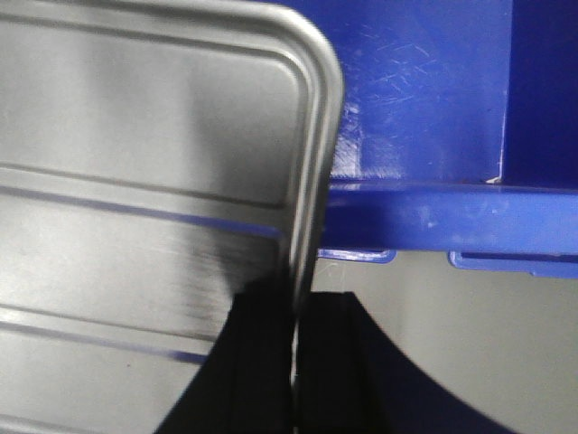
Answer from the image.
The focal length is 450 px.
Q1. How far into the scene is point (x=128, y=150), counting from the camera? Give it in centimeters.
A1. Around 11.5 centimeters

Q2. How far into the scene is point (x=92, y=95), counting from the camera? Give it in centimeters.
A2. Around 11.3 centimeters

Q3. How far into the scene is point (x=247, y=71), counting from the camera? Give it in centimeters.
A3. Around 10.7 centimeters

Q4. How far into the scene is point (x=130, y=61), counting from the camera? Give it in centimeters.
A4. Around 11.0 centimeters

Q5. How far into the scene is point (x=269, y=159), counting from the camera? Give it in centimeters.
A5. Around 11.2 centimeters

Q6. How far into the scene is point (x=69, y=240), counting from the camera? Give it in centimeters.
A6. Around 11.6 centimeters

